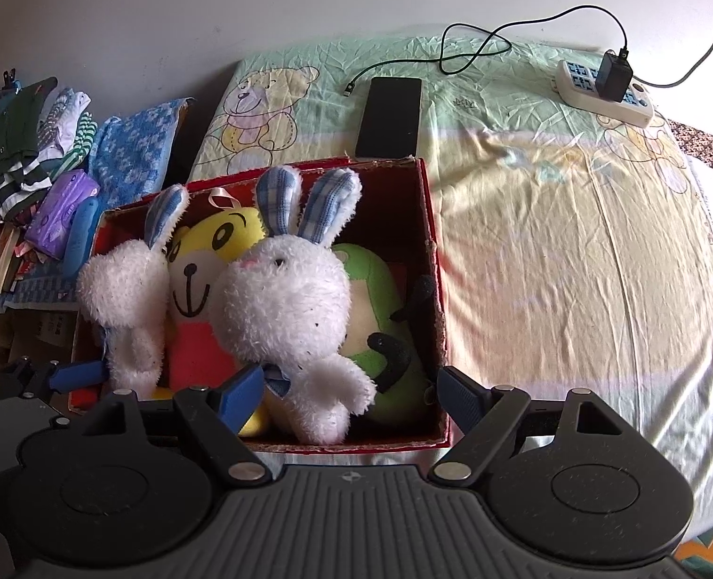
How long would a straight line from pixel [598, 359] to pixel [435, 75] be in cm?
43.9
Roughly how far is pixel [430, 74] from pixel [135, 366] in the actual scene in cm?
52.0
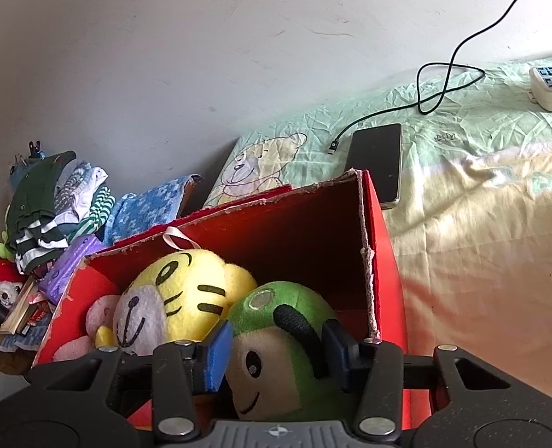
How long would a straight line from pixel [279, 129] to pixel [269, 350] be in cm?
52.3
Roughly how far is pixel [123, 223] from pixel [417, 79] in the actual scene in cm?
64.8
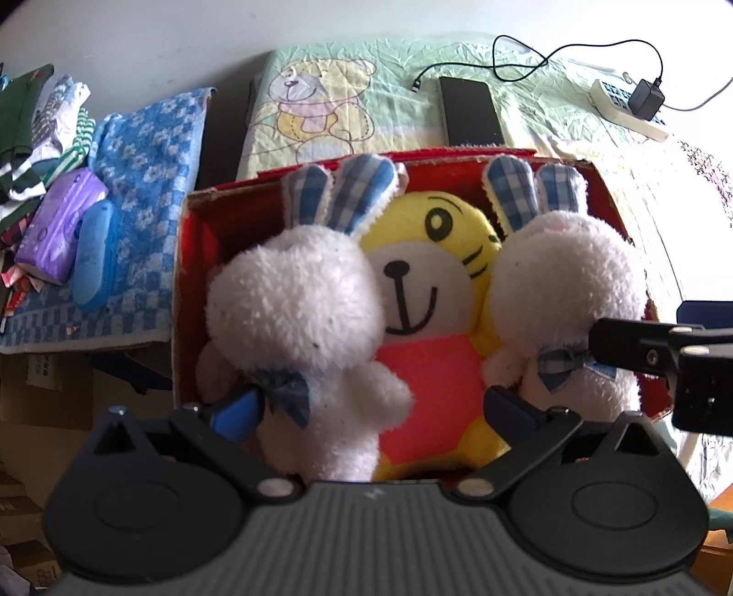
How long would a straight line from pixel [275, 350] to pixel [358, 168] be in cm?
9.6
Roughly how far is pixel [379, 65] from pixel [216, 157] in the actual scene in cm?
41.6
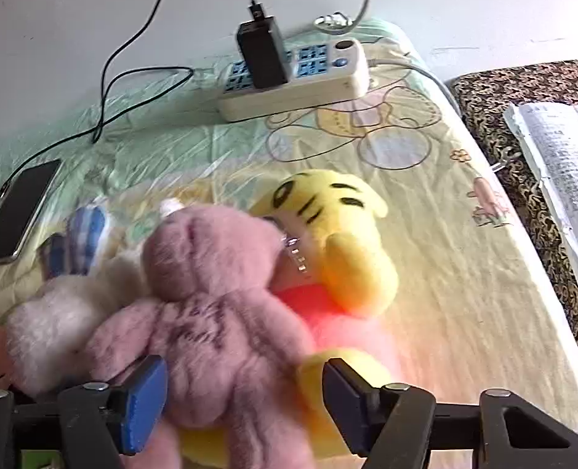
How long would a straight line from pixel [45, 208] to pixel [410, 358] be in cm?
41.6
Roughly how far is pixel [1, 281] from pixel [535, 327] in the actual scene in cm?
46.8
